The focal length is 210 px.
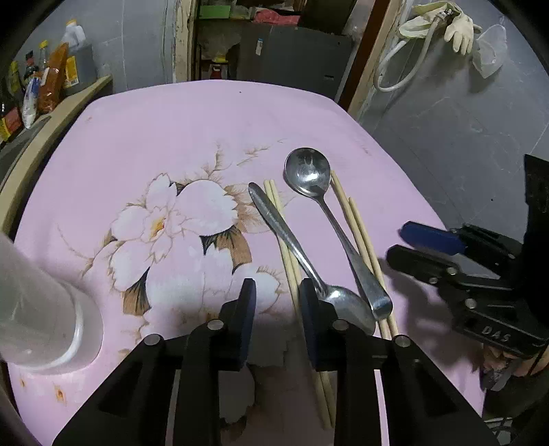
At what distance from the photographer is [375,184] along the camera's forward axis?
0.663 feet

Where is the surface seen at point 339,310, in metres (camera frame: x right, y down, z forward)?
(0.040, 0.050, 0.123)

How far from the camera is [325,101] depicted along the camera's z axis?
1.060 ft

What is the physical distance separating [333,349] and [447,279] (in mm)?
91

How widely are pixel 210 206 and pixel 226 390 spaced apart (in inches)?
4.78

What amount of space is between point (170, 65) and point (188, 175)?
580mm

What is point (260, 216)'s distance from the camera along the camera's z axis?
0.154 m

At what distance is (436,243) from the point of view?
0.458ft

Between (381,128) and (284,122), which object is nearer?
(284,122)

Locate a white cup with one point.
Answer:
(44, 309)

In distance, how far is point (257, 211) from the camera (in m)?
0.156

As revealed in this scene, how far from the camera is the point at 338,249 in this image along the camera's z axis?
0.150 m

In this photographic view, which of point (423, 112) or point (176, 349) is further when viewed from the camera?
point (423, 112)

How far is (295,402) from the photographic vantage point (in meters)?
0.090

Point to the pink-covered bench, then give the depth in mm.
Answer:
(171,120), 200 mm

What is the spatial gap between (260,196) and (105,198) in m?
0.135

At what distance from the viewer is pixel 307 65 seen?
33.28 inches

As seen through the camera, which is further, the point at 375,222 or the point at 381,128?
the point at 381,128

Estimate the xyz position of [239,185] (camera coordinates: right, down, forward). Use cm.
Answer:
(-2.9, -3.7, 16.5)
